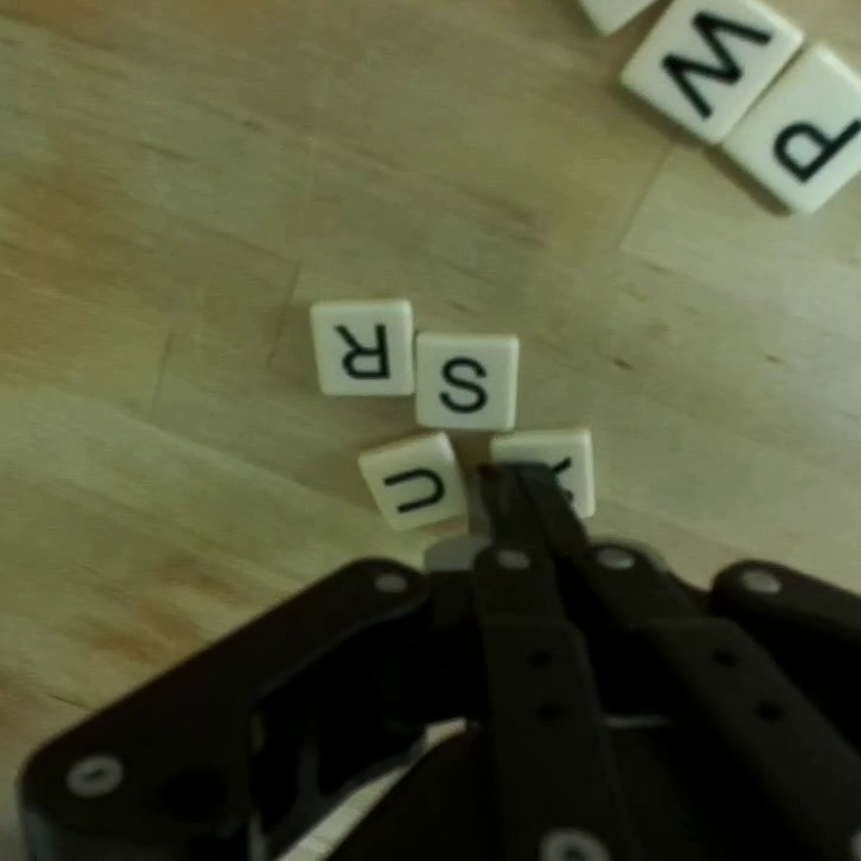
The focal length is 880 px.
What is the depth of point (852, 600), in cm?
11.6
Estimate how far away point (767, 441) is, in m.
0.161
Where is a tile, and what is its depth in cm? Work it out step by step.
Position in the image: (813, 133)
Edges: (768, 91), (857, 172)
Apparent span = √((857 - 768)² + (172 - 91)²) = 120 px
True span ≈ 1.9 cm
Depth = focal length × true span / apparent span = 880 × 1.9 / 120 = 13.9 cm
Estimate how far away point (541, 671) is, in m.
0.094
